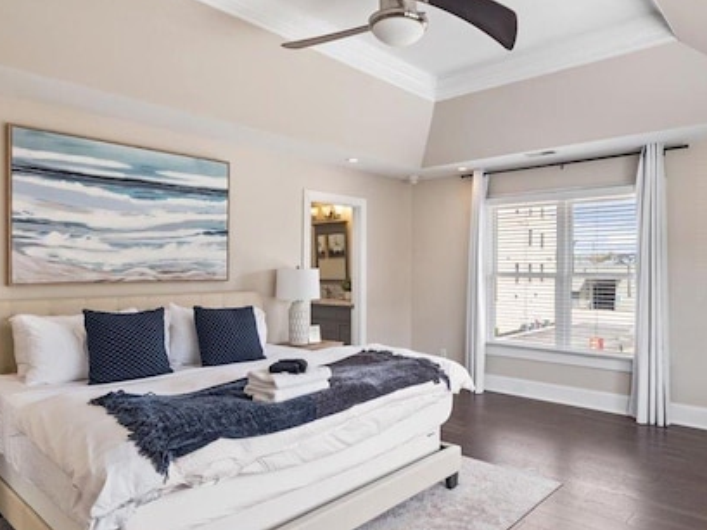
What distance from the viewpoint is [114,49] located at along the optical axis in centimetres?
314

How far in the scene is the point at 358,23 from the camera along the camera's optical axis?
149 inches

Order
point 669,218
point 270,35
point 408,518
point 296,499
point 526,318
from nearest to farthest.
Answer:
point 296,499
point 408,518
point 270,35
point 669,218
point 526,318

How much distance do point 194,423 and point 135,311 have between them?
1.65 m

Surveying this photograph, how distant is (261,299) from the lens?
195 inches

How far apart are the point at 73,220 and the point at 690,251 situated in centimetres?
507

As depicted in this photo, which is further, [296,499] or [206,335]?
[206,335]

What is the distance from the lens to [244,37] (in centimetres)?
345

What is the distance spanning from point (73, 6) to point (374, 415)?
2.69 m

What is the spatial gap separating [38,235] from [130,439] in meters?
2.17

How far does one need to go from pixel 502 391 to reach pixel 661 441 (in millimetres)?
1888

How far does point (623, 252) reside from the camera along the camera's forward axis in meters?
5.05

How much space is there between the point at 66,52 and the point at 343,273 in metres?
4.68

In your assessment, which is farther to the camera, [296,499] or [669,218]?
[669,218]

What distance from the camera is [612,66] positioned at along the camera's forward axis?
3759 millimetres

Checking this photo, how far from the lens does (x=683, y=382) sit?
15.0 feet

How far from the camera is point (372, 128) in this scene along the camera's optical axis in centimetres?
479

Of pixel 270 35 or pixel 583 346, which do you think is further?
pixel 583 346

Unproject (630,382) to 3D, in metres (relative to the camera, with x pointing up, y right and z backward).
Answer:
(-1.15, 2.72, -4.90)

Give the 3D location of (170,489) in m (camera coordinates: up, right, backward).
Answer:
(-0.84, -0.68, -2.00)

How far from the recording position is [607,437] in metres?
4.29

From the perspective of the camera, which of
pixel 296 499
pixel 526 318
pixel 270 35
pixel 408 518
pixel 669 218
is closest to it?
pixel 296 499

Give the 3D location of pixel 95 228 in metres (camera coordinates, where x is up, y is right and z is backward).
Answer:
(0.26, -1.81, -3.82)
